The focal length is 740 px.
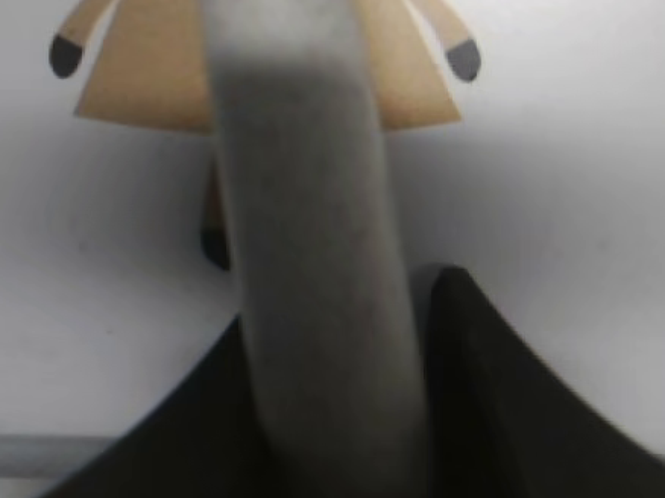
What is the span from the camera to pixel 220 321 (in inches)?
4.87

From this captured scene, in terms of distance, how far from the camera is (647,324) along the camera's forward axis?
0.11 meters

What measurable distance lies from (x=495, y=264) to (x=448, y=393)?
2.3 centimetres

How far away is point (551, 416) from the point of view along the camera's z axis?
7.9 centimetres

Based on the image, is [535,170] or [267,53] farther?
[535,170]

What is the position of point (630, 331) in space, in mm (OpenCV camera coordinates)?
(46, 13, 114)

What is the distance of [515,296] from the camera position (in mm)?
115

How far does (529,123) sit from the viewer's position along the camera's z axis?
10.7 centimetres

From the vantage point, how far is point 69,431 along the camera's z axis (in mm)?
134

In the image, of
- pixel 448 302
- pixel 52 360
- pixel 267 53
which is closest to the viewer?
pixel 267 53

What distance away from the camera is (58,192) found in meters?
0.12

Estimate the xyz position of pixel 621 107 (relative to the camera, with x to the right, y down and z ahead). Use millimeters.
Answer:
(42, -20, 104)

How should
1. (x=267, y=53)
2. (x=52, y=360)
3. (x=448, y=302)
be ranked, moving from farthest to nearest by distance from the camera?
(x=52, y=360) → (x=448, y=302) → (x=267, y=53)

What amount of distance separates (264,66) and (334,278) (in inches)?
0.94

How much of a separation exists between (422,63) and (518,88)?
0.01 m

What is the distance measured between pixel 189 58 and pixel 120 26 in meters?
0.01

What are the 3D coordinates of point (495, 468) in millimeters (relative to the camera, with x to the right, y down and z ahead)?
(16, 21, 73)

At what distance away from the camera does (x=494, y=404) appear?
0.269 feet

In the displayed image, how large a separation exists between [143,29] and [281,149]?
0.04 metres

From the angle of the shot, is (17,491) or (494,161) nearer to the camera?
(494,161)

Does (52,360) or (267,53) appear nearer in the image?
(267,53)

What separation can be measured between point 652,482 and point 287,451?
0.04m

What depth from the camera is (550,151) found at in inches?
4.23
